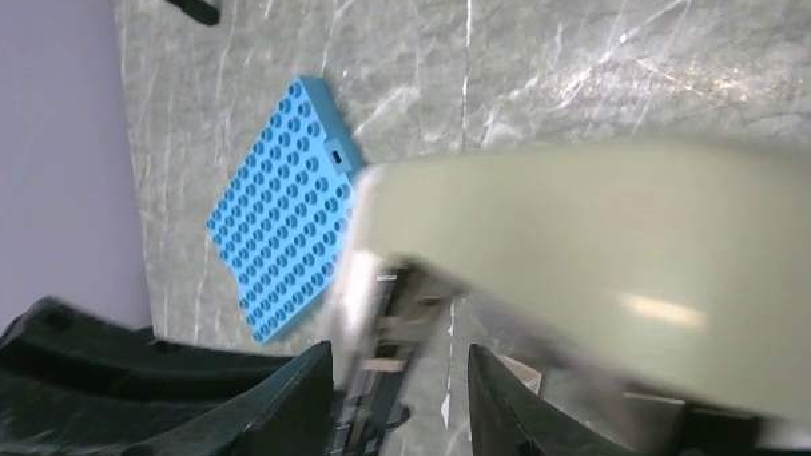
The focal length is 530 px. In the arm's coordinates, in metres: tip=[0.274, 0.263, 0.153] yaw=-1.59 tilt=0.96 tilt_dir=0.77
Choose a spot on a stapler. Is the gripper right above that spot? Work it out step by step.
Stapler: at (664, 269)
Going straight down, the gripper lands at: (398, 355)
Error right in the picture ≈ 0.084 m
Error up in the picture ≈ 0.045 m
Picture right, in the arm's axes = (cos(yaw), sin(yaw)) = (cos(-1.59), sin(-1.59)) = (-0.019, -1.000)
Picture up, in the arm's axes = (-sin(yaw), cos(yaw)) = (1.000, -0.019)
Move = error right × picture right + error up × picture up = 0.084 × (-0.019, -1.000) + 0.045 × (1.000, -0.019) = (0.043, -0.085) m
Goal = tip + move = (0.274, 0.263) + (0.043, -0.085) = (0.317, 0.178) m
Distance to move = √(0.043² + (-0.085)²) = 0.095 m
Lined up (within 0.02 m)? 0.095 ≥ 0.02, so no
